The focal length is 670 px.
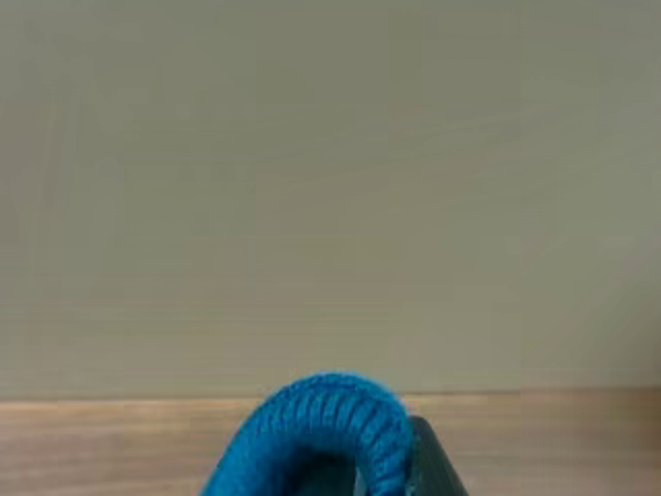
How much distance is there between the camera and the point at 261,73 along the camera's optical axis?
0.500 m

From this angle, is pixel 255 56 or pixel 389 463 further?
pixel 255 56

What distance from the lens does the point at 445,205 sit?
0.618 m

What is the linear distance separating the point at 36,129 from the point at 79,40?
78mm

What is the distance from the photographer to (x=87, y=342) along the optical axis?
0.633 m

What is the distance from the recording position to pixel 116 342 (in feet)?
2.099

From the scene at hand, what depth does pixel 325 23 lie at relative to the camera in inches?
19.04

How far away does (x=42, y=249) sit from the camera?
562 mm

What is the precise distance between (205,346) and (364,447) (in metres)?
0.599

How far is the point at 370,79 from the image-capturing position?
1.707 feet

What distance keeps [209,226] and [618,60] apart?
0.380 metres

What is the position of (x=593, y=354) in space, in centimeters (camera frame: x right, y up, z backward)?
(32.6, -13.1, -81.0)

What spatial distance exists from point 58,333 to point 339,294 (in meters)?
0.255

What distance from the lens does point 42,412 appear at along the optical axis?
650mm

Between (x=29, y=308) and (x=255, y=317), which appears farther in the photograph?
(x=255, y=317)

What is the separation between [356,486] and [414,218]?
553mm

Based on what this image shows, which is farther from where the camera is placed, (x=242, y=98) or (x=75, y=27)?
(x=242, y=98)

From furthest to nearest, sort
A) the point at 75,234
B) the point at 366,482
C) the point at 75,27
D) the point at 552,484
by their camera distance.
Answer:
the point at 552,484, the point at 75,234, the point at 75,27, the point at 366,482

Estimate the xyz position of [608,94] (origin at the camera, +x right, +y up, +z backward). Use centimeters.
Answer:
(24.9, 13.8, -57.3)

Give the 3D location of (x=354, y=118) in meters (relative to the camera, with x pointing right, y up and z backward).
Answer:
(0.020, 0.105, -0.541)

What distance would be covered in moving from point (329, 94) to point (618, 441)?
555 mm

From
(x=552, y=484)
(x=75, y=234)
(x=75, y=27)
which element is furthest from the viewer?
(x=552, y=484)

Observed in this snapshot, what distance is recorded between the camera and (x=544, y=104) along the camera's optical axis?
567 mm
